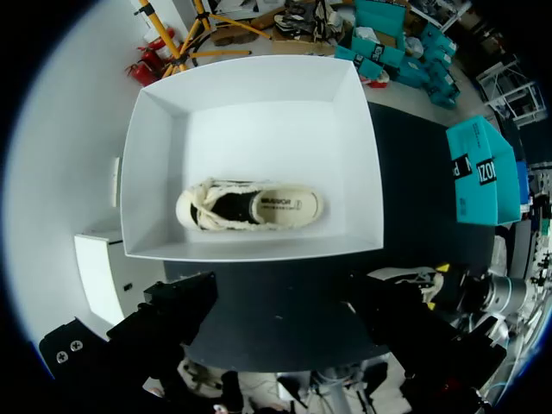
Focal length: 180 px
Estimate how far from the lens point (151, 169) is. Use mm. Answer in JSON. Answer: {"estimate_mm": 275}
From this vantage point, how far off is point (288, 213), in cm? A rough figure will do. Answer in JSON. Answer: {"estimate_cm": 31}
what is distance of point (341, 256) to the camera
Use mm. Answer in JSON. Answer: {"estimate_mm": 346}
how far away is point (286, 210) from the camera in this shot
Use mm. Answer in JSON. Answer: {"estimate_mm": 314}
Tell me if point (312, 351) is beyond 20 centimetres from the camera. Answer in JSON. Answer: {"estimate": true}
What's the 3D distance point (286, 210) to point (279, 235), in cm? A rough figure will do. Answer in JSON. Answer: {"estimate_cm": 6}
